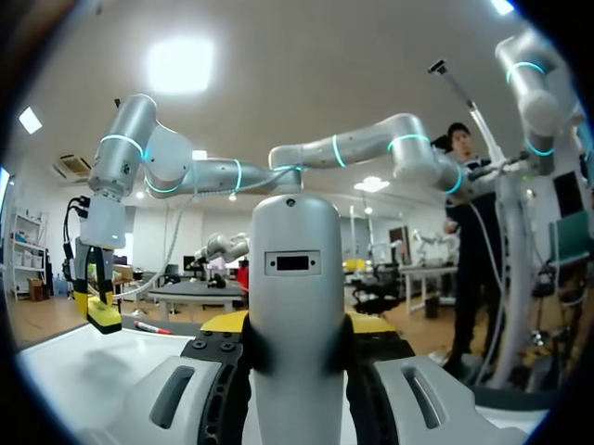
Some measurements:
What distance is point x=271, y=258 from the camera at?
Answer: 8cm
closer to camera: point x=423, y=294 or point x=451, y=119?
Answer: point x=451, y=119
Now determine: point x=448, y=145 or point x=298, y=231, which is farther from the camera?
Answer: point x=448, y=145
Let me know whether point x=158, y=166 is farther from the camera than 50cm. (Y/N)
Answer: N
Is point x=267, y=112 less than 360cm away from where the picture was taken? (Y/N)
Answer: Y
